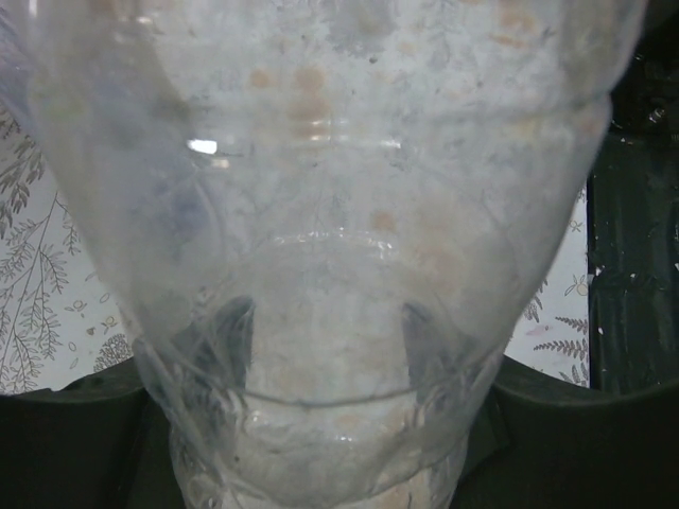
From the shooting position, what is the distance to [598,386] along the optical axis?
273 millimetres

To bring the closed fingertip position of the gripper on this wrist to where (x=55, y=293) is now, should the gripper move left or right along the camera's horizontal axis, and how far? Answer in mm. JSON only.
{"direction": "left", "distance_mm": 200}

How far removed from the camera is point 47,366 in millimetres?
282

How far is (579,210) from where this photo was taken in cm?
31.8

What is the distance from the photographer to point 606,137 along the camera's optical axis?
344 millimetres

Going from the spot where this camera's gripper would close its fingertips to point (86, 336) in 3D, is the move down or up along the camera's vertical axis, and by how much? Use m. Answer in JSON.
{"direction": "down", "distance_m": 0.037}

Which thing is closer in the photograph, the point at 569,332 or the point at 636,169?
the point at 569,332

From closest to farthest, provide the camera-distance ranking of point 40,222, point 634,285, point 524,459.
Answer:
point 524,459 → point 634,285 → point 40,222

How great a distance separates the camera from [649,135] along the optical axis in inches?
13.45

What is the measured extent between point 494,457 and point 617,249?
30.9cm

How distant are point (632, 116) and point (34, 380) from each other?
1.644 feet

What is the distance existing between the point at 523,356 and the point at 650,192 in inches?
6.96

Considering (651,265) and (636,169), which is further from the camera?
(636,169)

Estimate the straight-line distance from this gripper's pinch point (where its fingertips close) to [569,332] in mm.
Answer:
215

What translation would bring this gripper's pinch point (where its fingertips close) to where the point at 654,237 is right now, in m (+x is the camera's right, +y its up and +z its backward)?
(0.245, 0.034, -0.161)

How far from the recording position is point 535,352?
27.9 centimetres

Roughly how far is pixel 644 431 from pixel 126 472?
67 millimetres

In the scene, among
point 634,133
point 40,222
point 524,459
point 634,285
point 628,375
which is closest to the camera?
point 524,459

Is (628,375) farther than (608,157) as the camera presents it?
No

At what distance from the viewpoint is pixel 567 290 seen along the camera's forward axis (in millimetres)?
294

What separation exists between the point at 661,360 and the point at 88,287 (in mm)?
405

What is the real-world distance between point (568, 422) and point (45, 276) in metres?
0.354

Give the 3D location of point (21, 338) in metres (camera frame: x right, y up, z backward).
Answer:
(-0.218, -0.057, -0.289)

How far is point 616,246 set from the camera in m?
0.308

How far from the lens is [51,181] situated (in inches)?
13.20

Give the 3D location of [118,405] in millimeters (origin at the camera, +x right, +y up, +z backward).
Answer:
(-31, -22, -60)

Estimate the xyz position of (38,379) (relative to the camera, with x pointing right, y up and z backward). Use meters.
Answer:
(-0.198, -0.082, -0.279)
